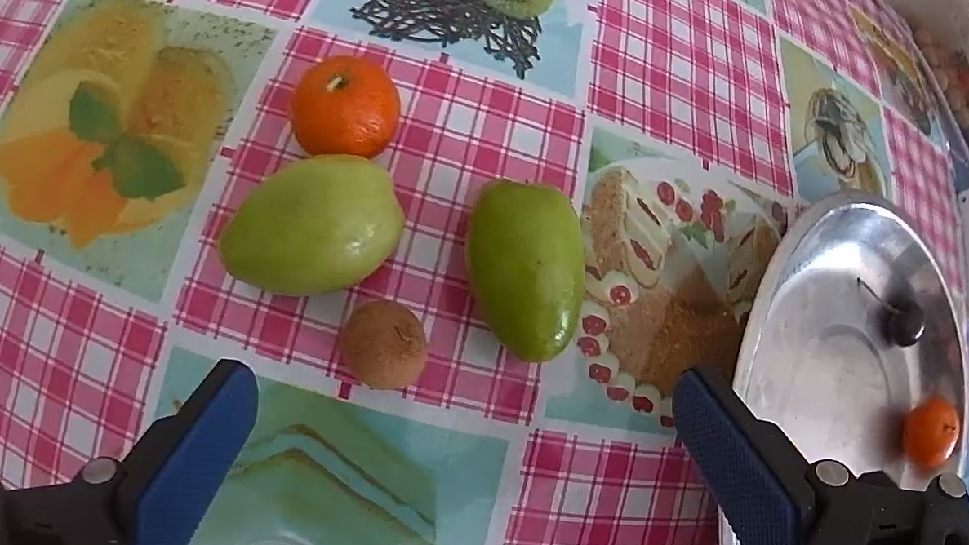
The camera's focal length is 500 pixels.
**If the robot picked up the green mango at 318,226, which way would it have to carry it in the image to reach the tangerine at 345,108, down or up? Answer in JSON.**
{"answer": "up"}

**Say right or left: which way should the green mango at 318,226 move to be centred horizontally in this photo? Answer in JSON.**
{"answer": "right"}

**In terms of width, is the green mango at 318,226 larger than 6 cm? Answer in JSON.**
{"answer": false}

